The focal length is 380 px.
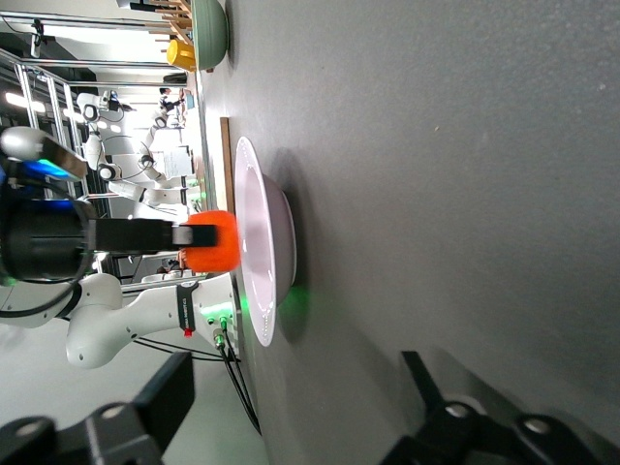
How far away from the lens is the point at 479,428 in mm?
101

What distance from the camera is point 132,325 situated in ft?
2.928

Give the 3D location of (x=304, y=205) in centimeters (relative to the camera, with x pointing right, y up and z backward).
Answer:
(-0.7, 2.4, -32.0)

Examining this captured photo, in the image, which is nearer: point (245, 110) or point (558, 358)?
point (558, 358)

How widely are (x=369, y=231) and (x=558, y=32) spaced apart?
128 mm

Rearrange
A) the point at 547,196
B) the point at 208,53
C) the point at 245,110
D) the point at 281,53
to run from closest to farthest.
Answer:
the point at 547,196, the point at 281,53, the point at 245,110, the point at 208,53

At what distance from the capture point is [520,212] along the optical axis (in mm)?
114

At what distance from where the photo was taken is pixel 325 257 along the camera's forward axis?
28.5 cm

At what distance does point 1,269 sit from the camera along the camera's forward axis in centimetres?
34.6

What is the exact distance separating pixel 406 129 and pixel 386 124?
0.059 feet

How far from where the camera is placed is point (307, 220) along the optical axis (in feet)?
1.034

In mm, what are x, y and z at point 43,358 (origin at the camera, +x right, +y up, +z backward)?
(-700, -325, -963)

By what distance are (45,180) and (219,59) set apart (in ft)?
1.357

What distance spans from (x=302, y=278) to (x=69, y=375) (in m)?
0.942

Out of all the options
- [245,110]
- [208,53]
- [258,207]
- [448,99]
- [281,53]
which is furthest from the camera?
[208,53]

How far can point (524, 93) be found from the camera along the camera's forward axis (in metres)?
0.108

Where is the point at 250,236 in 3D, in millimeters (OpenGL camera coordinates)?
(-77, -4, -465)

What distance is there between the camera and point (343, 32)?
0.216 meters

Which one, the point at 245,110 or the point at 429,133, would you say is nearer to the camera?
the point at 429,133

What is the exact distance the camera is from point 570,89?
0.313 ft

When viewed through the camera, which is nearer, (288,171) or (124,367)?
(288,171)

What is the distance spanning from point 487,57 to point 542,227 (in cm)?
5.7

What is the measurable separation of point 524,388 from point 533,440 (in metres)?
0.028
